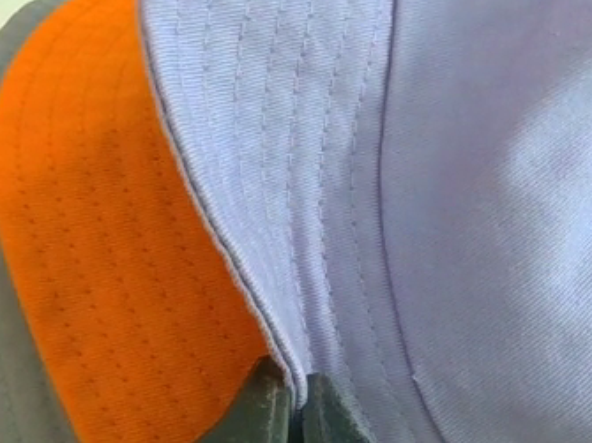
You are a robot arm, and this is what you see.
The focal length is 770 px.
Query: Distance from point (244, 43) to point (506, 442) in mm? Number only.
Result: 87
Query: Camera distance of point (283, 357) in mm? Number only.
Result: 121
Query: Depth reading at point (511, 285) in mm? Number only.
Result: 141
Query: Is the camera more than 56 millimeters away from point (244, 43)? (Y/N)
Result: Y
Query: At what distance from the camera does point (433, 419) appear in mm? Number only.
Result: 136
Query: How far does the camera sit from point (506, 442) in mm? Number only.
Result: 138
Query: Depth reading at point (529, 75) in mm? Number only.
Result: 153
